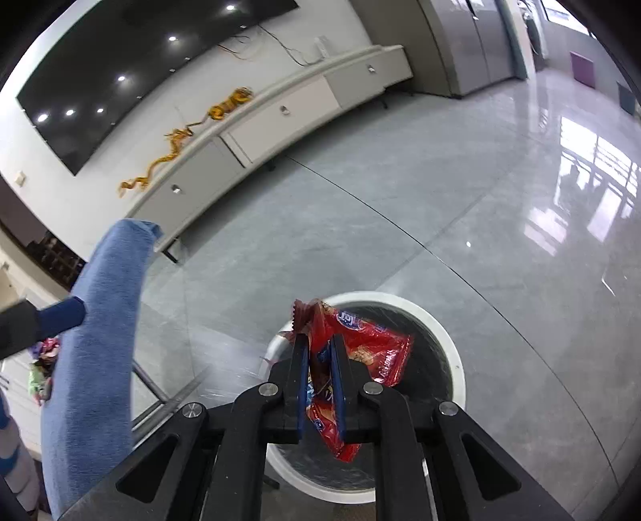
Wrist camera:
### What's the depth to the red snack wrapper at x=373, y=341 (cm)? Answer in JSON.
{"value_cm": 13.9}

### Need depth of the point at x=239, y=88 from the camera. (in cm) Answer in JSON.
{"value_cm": 94.4}

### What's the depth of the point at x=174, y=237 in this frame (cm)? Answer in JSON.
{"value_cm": 113.9}

